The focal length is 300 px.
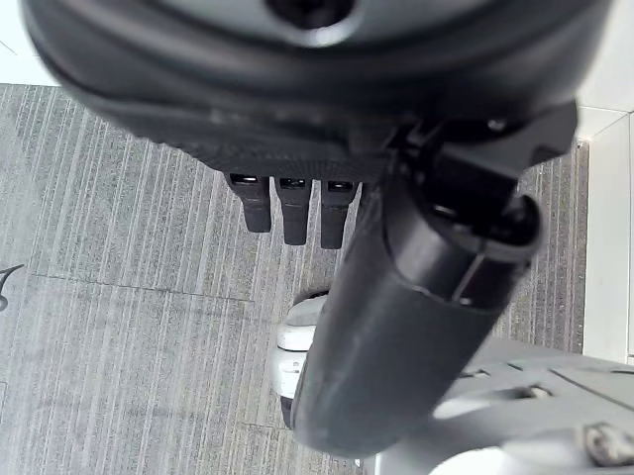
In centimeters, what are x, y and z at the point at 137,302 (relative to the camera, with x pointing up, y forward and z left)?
(-11.3, 64.7, 41.7)

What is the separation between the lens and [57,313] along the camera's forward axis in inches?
25.62

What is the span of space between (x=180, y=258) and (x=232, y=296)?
141 mm

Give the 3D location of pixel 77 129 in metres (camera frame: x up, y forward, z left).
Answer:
(0.278, 0.689, 0.584)

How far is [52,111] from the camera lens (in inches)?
27.43

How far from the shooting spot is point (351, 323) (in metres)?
0.062

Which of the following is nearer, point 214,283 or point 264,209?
point 264,209

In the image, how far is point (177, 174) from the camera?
2.206ft

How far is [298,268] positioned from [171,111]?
59.9 centimetres

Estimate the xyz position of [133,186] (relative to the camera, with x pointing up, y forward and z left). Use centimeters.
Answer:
(14.1, 67.2, 44.2)

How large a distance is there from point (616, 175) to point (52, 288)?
3.866 ft

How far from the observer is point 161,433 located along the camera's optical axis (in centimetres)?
61.1

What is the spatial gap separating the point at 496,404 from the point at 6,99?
3.695ft

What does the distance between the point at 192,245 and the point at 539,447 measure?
0.682 meters

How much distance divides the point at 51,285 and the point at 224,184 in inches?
17.27

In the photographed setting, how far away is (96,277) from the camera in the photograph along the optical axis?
65.5 centimetres

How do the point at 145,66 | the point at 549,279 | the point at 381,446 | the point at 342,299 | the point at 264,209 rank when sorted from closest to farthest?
the point at 145,66
the point at 342,299
the point at 381,446
the point at 264,209
the point at 549,279

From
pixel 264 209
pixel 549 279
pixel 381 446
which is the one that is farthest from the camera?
pixel 549 279

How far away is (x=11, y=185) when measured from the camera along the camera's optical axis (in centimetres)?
68.1

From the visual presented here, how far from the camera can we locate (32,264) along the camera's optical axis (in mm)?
662

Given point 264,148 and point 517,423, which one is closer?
point 264,148

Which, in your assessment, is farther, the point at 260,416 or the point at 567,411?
the point at 260,416

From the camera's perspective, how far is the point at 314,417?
0.277 feet
